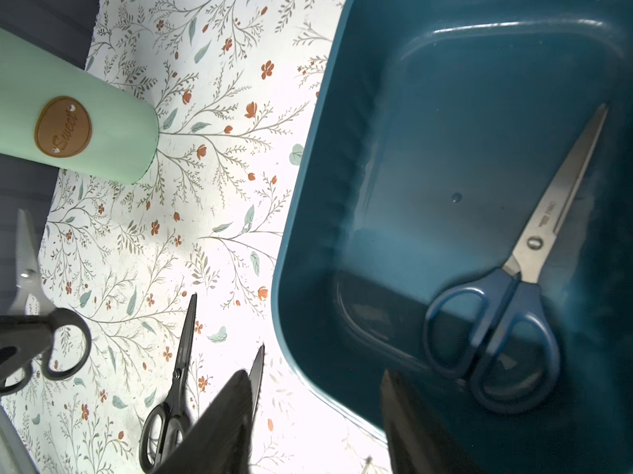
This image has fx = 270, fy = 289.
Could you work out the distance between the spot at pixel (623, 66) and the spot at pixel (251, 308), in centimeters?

29.0 centimeters

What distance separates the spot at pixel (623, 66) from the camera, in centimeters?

13.9 centimeters

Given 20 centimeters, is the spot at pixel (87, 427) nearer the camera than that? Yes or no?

no

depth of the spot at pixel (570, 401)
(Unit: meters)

0.130 meters

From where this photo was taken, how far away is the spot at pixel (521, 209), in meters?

0.158 meters

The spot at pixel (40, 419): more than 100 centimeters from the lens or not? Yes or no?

no

